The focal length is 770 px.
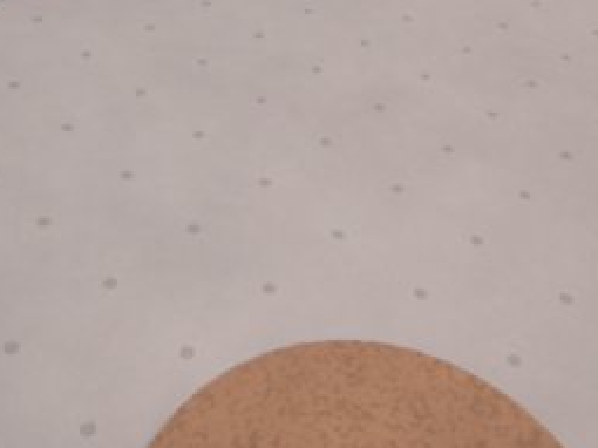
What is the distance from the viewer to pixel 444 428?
168 mm

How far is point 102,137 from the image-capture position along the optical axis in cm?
22.5

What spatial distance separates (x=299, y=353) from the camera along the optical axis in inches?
6.96

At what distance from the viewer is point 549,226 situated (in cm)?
22.3

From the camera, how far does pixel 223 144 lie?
23.0 cm

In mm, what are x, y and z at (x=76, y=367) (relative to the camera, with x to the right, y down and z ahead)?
(-49, 31, 172)

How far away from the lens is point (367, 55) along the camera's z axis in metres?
0.27

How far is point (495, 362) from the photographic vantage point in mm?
187

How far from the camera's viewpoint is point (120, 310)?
0.602 ft

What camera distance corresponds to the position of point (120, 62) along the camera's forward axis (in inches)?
9.94
